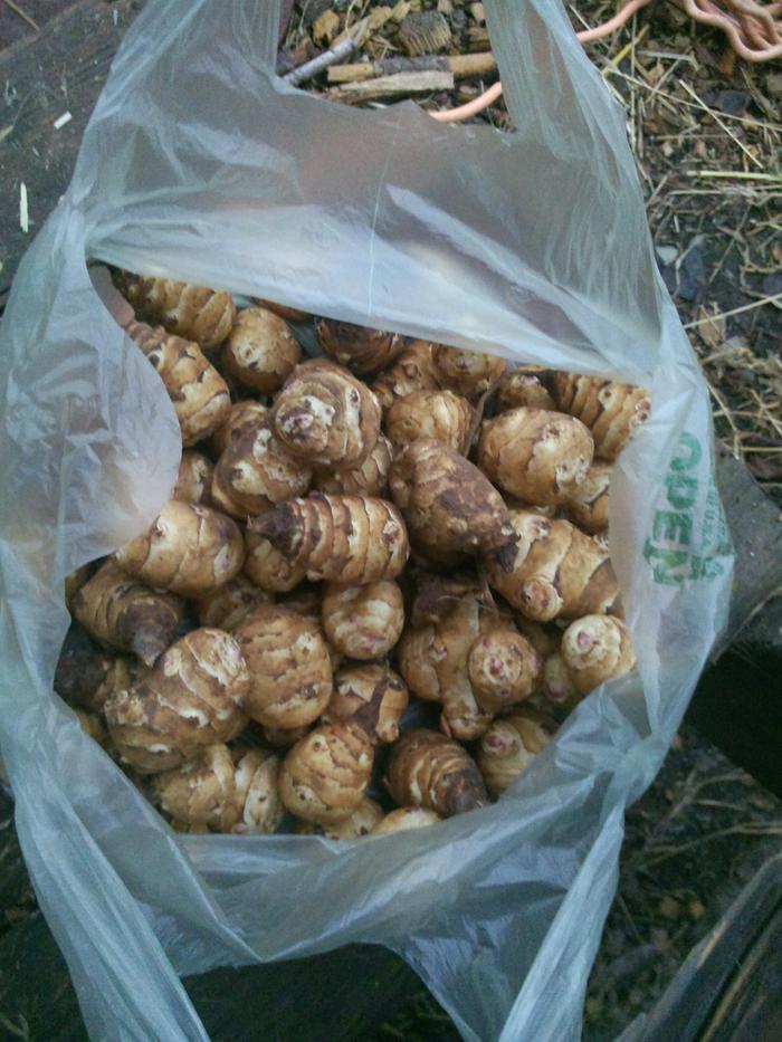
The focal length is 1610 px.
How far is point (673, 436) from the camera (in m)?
0.678
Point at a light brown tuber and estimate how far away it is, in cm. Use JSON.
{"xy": [327, 541], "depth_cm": 66.8}
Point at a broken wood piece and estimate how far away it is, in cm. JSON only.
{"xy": [416, 66], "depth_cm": 99.4}
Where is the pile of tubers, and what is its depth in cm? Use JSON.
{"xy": [350, 575], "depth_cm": 67.9}
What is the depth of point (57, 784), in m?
0.616
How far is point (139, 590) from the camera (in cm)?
68.6
